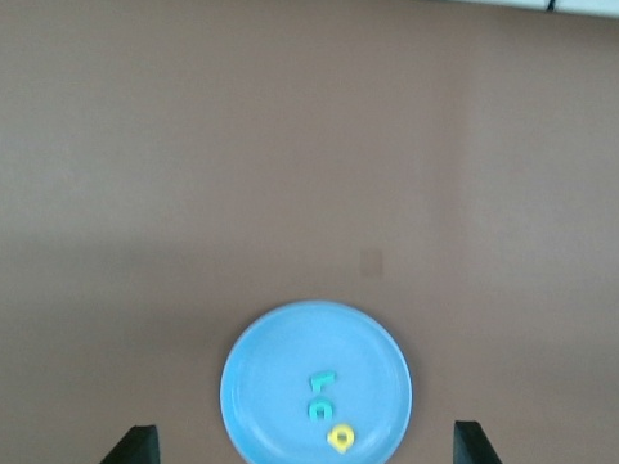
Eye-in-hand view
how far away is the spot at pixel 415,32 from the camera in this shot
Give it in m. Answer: 0.522 metres
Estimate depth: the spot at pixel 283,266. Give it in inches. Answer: 21.0 inches
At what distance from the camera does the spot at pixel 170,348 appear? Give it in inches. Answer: 21.4 inches
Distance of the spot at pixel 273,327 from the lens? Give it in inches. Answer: 20.7 inches
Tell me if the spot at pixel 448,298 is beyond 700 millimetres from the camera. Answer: nope
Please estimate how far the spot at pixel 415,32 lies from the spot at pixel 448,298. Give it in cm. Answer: 28.4 centimetres
